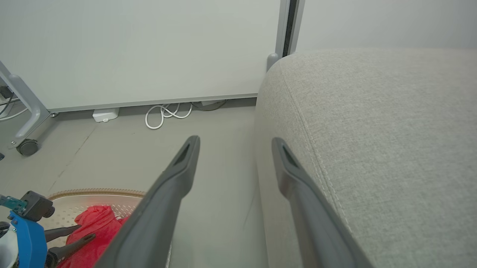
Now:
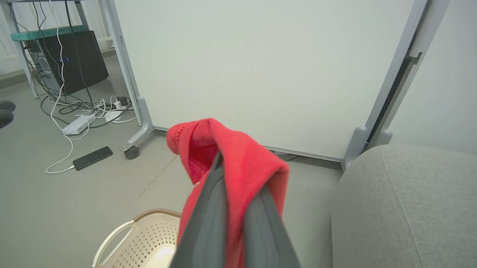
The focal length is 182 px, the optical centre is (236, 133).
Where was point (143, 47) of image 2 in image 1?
out of view
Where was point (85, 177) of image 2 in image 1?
out of view
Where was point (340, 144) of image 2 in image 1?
[259, 77]
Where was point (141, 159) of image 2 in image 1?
[44, 151]
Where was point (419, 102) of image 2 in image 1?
[317, 15]
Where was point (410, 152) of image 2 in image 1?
[305, 54]
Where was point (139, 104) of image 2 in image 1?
[15, 84]
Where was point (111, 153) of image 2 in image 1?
[3, 156]
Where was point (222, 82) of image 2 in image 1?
[108, 30]
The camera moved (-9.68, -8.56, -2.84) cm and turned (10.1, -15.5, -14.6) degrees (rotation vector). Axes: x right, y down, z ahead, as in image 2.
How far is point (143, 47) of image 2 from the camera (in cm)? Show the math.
In image 1: out of view, so can't triangulate
Estimated depth ≈ 72.1 cm
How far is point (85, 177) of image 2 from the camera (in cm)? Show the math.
In image 1: out of view, so can't triangulate
Estimated depth ≈ 75.9 cm
